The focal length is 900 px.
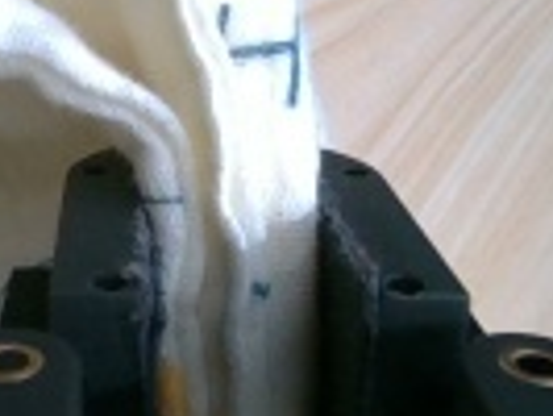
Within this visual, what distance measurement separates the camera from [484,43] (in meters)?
0.281

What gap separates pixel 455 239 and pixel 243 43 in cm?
15.2

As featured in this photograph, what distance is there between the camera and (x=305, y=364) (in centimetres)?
9.0

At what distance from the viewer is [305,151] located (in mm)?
92

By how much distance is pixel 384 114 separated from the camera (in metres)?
0.228

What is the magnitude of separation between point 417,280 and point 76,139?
0.039m

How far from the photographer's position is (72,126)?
9.5 centimetres

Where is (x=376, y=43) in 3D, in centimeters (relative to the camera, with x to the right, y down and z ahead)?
(2.5, -4.3, 23.8)

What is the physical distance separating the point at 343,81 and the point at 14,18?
14.7cm

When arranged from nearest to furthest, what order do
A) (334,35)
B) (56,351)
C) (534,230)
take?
(56,351)
(334,35)
(534,230)

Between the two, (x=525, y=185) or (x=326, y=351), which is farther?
(x=525, y=185)

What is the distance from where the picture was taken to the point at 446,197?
0.234 metres

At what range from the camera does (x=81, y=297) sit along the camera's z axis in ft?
0.238

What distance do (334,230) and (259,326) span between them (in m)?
0.012

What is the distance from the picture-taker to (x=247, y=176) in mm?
87

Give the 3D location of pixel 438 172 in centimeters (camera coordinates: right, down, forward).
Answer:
(4.0, -0.9, 23.6)

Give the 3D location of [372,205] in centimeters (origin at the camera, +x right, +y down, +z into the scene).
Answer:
(0.9, 0.0, 9.2)

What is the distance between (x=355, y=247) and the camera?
0.084 metres

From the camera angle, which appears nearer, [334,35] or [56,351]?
[56,351]

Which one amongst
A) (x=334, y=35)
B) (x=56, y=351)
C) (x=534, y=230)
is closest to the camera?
(x=56, y=351)
